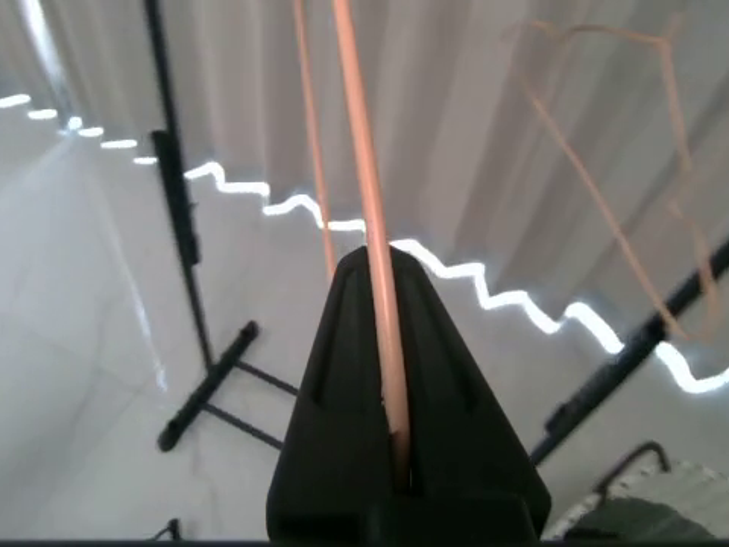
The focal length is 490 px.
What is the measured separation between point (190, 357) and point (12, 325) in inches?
19.71

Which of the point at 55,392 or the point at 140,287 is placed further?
the point at 140,287

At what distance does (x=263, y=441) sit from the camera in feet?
3.86

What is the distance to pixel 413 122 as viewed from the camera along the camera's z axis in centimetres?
127.2

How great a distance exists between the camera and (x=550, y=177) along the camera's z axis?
122.1cm

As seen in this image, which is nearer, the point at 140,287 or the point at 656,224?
the point at 656,224

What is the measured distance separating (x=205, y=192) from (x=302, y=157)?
40.3 centimetres

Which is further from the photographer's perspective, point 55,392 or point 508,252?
point 508,252

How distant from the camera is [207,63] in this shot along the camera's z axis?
1385 mm

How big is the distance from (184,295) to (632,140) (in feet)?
3.94

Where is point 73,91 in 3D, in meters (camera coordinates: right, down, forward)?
(-1.029, -0.644, 1.661)

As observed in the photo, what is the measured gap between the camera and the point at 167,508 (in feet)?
3.46

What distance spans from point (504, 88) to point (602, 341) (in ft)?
2.61

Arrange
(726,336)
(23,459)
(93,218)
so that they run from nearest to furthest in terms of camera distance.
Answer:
(23,459), (726,336), (93,218)

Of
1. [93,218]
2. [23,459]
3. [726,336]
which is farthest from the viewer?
[93,218]

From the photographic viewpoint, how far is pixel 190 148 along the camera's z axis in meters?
1.66

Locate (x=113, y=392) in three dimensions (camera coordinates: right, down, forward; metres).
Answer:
(-0.638, 0.303, 1.202)

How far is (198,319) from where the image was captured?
1045 millimetres

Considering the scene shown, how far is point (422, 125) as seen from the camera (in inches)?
50.01

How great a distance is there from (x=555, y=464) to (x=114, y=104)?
5.723 ft

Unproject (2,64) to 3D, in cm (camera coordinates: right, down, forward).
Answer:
(-132.3, -76.5, 169.2)

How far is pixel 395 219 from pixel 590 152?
0.57 metres

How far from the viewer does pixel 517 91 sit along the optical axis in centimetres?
111.9
